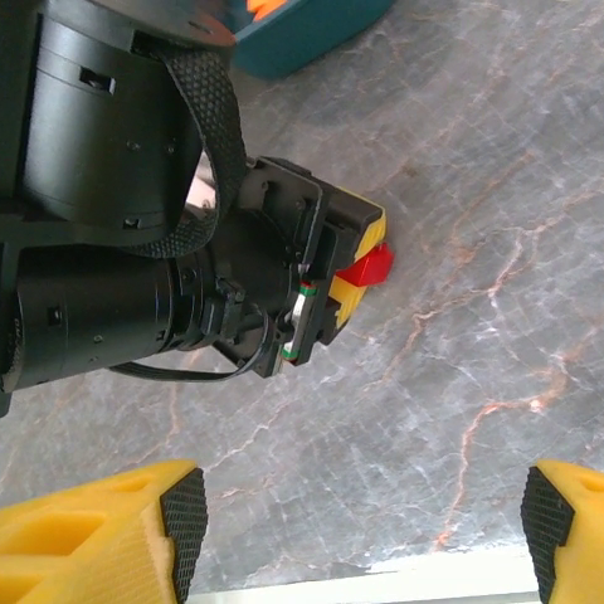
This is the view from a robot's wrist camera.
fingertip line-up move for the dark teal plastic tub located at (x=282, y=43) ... Left: 2 in and up: 3 in.
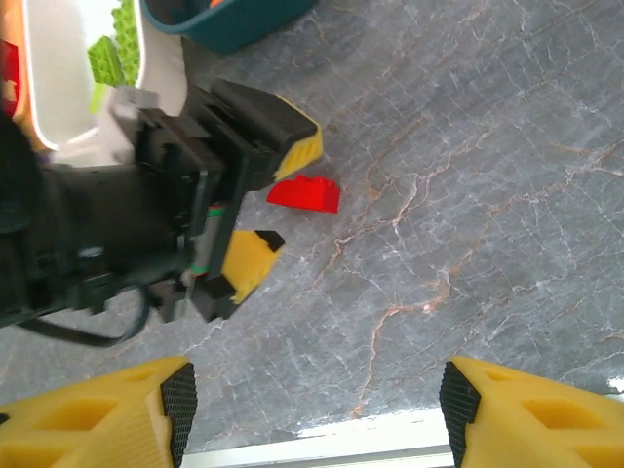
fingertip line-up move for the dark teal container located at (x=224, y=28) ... Left: 3 in and up: 3 in.
